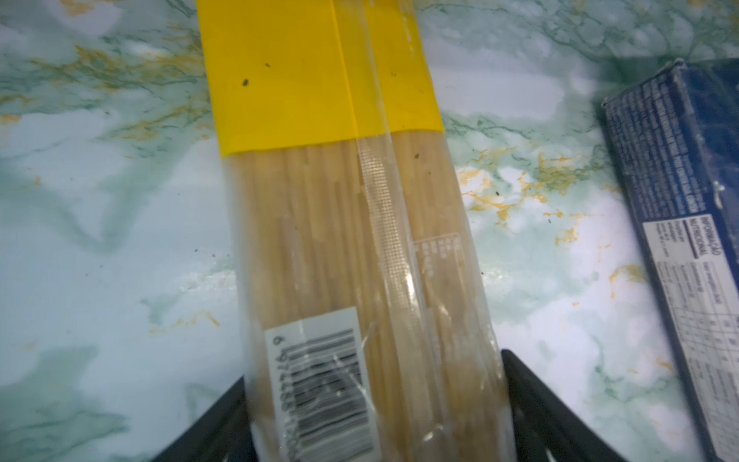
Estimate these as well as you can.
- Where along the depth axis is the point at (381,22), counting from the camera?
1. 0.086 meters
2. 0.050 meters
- 1.
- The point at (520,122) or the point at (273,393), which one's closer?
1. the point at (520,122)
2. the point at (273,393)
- 2.
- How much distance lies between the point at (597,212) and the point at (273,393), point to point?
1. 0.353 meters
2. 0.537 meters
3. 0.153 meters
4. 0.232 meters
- 3.
